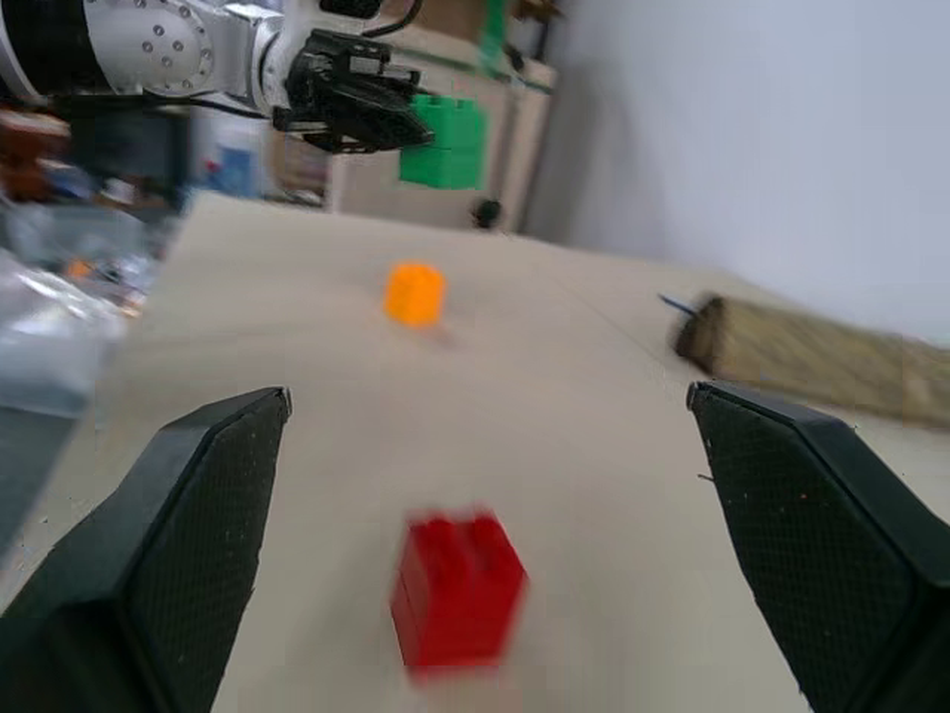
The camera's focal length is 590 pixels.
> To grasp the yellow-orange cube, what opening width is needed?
4.4 cm
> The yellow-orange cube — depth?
42.3 cm
